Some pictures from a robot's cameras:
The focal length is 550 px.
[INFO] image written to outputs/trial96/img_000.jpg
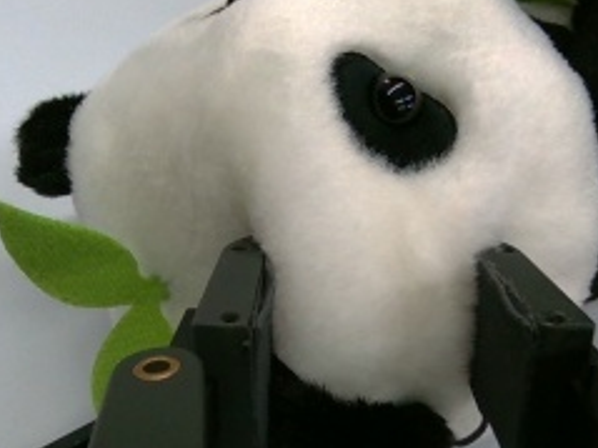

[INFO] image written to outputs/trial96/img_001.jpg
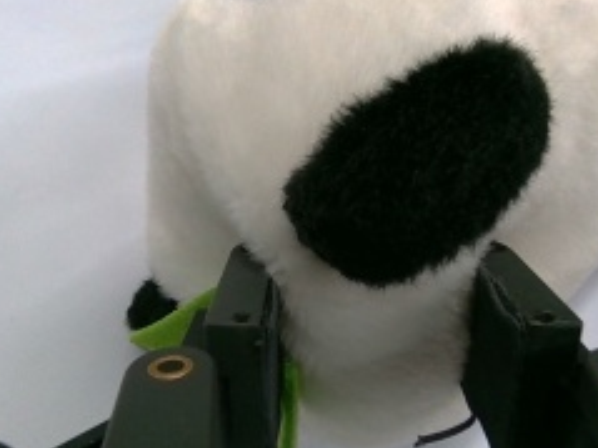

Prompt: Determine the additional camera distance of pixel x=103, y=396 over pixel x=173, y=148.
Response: Roughly 55 millimetres.

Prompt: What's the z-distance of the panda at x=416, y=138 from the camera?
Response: Looks like 99 millimetres.

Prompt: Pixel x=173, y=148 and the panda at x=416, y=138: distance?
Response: I'd say 43 millimetres.

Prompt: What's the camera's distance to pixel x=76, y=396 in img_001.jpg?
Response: Looks like 150 millimetres.

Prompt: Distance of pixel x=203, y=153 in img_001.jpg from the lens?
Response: Approximately 91 millimetres.

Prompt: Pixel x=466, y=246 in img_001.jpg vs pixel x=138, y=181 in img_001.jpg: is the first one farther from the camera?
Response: no

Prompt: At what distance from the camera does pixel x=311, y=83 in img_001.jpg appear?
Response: Close to 101 millimetres.

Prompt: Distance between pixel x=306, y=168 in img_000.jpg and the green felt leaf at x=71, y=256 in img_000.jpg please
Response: Looks like 57 millimetres.

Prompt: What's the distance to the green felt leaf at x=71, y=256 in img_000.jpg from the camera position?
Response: Estimated at 120 millimetres.

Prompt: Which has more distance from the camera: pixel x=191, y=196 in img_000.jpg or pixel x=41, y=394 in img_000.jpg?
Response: Farther: pixel x=41, y=394 in img_000.jpg

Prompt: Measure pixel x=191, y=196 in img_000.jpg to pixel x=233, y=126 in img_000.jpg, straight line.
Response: approx 16 millimetres

